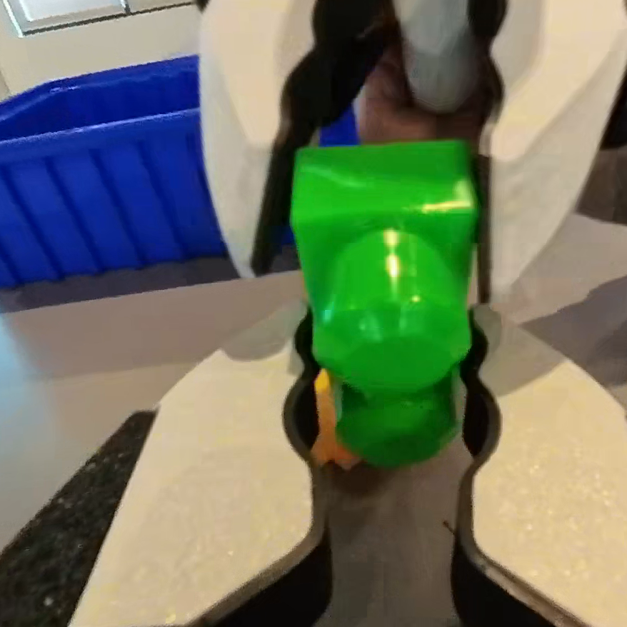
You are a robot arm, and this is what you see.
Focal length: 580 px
Please tell me the depth of the spot at pixel column 578, row 614 as seen from the camera. (in m) -> 0.059 metres
Where along the depth axis is the spot at pixel column 331, row 185, counting from the camera, in m? -> 0.099 metres
Please report the distance between the lens and the spot at pixel column 575, row 623. (in m) -> 0.058 metres
So how far away from us is the spot at pixel column 366, row 53 in this picture, in m? -> 0.153 metres
I'd like the distance from the camera to the spot at pixel column 168, row 179. (in m) -> 0.409 metres
I'm wondering how far the spot at pixel column 168, row 179 is from the spot at pixel column 575, row 623. (in m) -> 0.391 metres
